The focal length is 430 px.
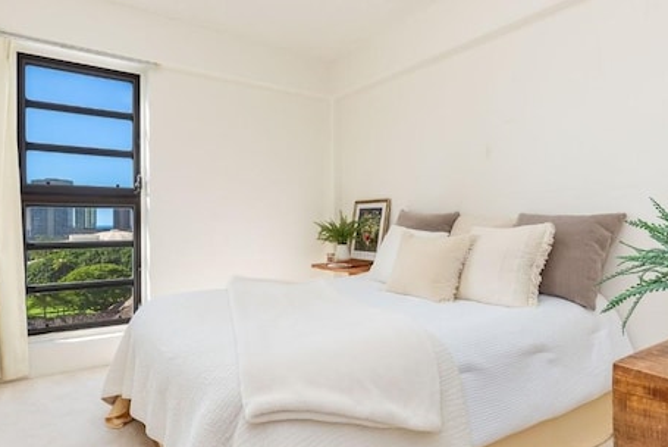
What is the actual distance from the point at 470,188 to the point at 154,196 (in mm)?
2268

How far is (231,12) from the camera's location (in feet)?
10.2

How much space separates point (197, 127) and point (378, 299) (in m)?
2.10

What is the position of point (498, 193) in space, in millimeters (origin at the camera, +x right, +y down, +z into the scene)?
(1029, -190, 2727)

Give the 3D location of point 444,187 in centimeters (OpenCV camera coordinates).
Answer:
(78, -26, 308)

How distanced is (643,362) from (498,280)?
97 centimetres

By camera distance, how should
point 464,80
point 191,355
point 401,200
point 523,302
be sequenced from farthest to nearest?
point 401,200 → point 464,80 → point 523,302 → point 191,355

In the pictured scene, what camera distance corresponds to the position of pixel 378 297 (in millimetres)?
2201

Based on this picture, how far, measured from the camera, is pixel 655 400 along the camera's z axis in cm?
97

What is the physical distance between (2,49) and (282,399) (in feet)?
9.31

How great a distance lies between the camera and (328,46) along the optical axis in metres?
3.74

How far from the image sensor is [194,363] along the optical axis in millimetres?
1354

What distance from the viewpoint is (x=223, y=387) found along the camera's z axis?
1174 mm

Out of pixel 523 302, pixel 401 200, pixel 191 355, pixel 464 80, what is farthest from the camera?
pixel 401 200

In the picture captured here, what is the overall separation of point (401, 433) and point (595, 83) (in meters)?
2.06

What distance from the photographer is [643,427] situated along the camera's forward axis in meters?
0.99

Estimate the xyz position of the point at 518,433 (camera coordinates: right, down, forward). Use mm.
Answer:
(697, 791, 1651)

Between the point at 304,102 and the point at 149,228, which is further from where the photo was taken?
the point at 304,102

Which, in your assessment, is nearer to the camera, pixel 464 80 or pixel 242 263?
pixel 464 80

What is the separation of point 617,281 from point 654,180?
53 cm

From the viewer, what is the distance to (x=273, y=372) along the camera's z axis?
1.19m

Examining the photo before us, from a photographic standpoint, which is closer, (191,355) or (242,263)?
(191,355)

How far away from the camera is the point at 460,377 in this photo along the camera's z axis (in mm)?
1469
